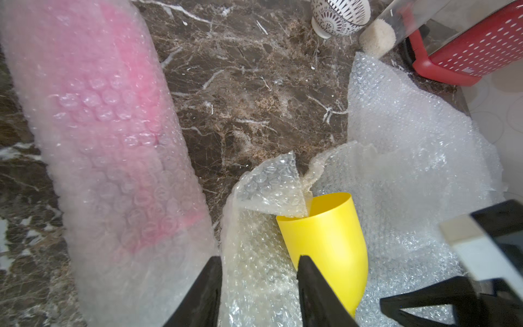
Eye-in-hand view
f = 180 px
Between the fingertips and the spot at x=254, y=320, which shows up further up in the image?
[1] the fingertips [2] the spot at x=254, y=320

1

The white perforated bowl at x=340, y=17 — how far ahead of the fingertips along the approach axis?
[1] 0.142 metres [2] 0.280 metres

2

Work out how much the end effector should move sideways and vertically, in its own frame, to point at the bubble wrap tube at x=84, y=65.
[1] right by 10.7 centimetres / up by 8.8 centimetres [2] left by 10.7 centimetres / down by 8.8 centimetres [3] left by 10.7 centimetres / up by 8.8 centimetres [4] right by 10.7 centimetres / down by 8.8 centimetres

3

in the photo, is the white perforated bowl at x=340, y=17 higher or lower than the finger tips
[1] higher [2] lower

1

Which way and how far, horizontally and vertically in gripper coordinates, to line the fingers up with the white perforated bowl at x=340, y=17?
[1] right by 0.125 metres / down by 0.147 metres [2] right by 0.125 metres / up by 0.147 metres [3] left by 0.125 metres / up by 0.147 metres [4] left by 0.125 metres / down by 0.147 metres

2

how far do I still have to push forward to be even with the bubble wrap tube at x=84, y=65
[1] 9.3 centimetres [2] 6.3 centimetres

2

